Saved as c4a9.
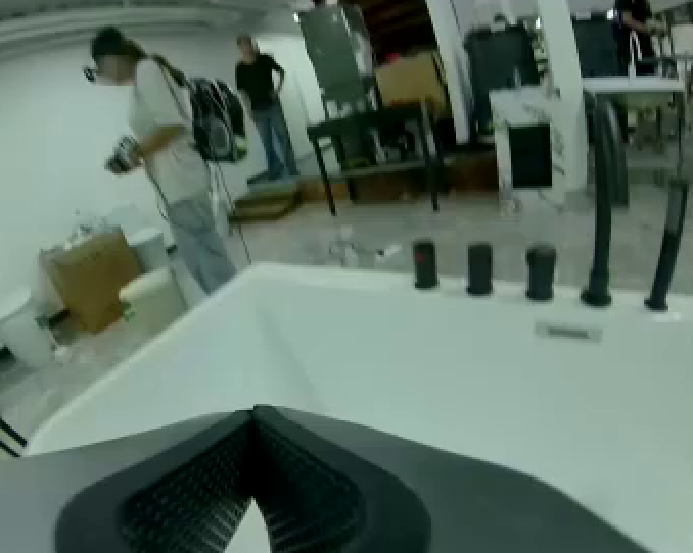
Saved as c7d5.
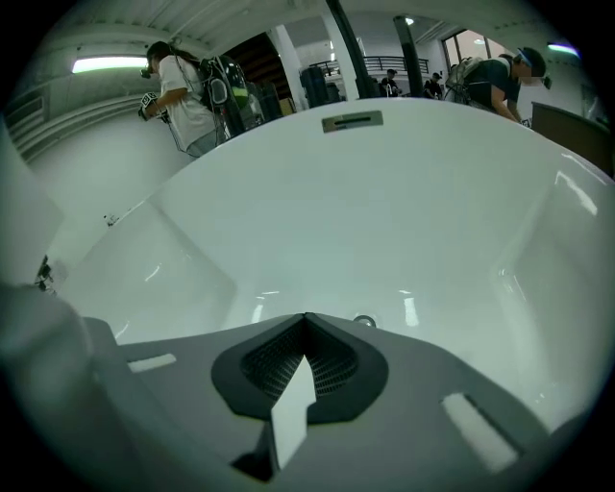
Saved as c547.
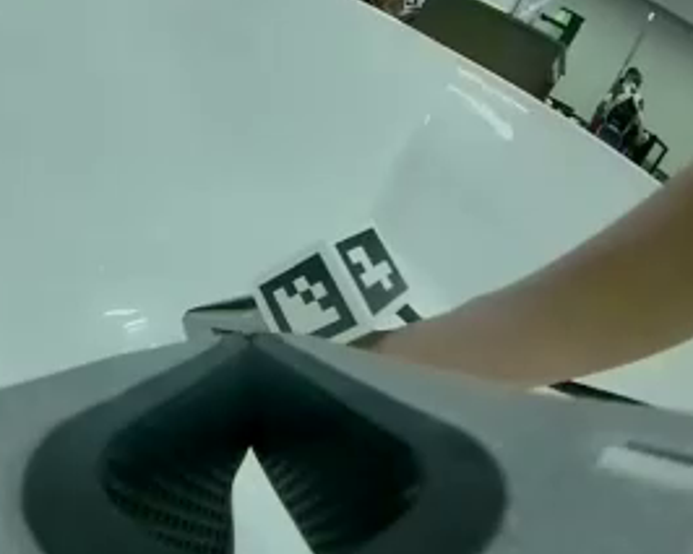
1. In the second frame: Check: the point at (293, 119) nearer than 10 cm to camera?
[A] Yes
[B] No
[B]
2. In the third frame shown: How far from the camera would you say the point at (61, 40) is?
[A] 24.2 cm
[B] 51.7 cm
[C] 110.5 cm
[A]
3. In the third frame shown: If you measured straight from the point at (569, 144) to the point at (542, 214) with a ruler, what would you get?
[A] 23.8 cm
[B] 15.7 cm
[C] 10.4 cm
[B]
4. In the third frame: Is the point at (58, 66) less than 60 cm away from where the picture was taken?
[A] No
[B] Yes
[B]
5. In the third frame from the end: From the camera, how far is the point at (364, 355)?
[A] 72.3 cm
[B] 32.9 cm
[A]
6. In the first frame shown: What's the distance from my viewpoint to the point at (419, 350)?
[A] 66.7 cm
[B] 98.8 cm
[A]
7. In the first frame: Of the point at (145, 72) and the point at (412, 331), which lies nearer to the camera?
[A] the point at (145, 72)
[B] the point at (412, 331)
[B]
